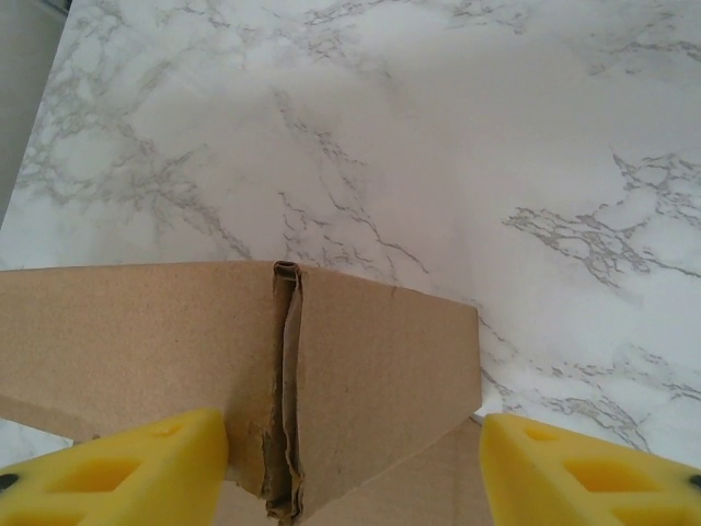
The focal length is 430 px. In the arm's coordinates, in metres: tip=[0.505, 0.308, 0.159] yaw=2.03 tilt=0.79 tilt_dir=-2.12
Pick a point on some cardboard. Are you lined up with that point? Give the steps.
Cardboard: at (336, 375)
Going straight down, the gripper lands at: (440, 407)
Gap right in the picture ≈ -0.006 m
Gap up in the picture ≈ 0.012 m
Picture right, in the arm's axes = (cos(yaw), sin(yaw)) = (cos(2.03), sin(2.03)) = (-0.443, 0.896)
Picture up, in the arm's axes = (-sin(yaw), cos(yaw)) = (-0.896, -0.443)
Move = gap right * picture right + gap up * picture up = -0.006 * (-0.443, 0.896) + 0.012 * (-0.896, -0.443) = (-0.008, -0.011) m
Goal = tip + move = (0.505, 0.308) + (-0.008, -0.011) = (0.497, 0.297) m
Distance to move = sqrt((-0.008)^2 + (-0.011)^2) = 0.014 m
Lined up (within 0.02 m)? 0.014 < 0.02, so yes
